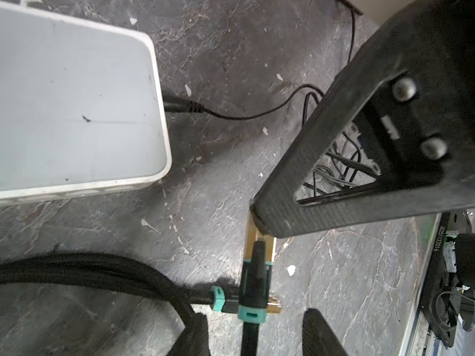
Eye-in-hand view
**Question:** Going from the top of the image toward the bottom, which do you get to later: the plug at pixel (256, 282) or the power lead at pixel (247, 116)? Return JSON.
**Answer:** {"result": "the plug"}

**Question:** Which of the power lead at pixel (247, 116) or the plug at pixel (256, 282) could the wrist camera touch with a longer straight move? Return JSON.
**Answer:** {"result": "the power lead"}

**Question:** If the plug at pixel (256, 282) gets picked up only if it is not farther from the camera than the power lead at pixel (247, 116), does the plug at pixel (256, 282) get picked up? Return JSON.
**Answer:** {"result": "yes"}

